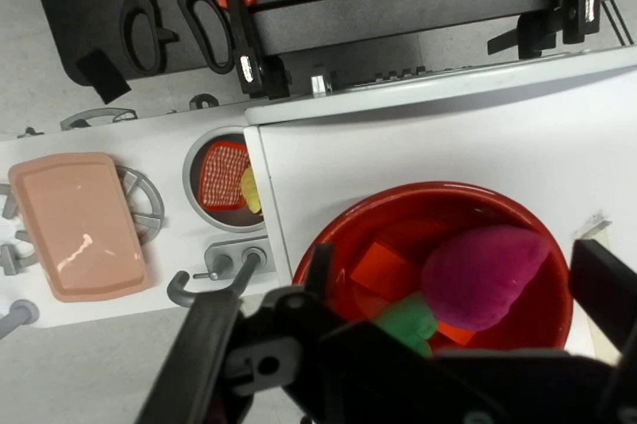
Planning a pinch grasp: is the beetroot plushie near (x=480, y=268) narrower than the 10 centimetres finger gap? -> Yes.
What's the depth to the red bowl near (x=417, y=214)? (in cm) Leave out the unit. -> 27.0
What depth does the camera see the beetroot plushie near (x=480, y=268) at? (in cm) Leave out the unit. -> 22.6
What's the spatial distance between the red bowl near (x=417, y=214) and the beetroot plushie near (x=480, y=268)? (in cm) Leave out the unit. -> 6.0
